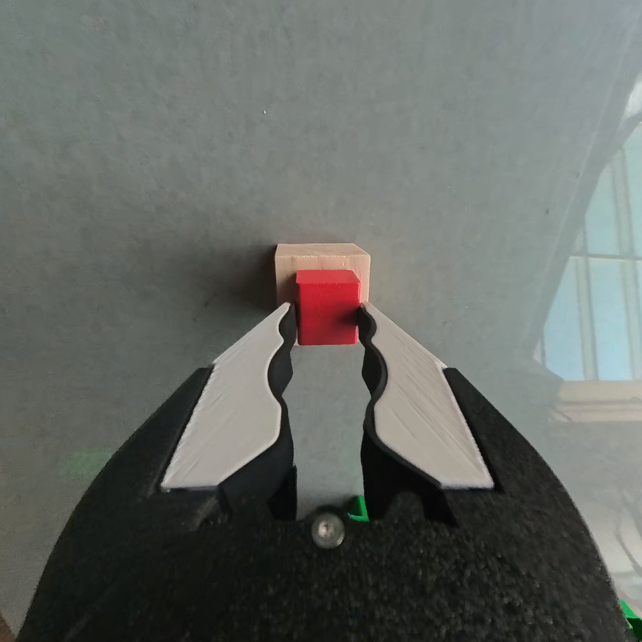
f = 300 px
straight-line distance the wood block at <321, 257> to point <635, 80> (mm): 226
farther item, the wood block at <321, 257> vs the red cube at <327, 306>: wood block
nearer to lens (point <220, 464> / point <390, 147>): point <220, 464>
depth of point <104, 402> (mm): 232
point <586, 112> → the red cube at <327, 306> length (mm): 213
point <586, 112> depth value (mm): 191
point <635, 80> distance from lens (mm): 187
